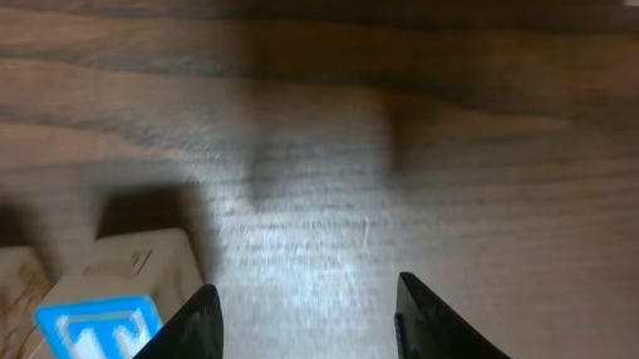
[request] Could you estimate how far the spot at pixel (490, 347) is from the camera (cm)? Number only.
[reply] 6.5
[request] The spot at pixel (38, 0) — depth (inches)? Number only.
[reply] 3.7
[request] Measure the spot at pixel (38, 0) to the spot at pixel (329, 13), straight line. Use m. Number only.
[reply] 0.071
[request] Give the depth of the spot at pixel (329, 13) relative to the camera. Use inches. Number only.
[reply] 3.8
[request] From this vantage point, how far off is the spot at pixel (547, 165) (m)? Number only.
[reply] 0.113
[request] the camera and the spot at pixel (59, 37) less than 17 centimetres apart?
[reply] yes
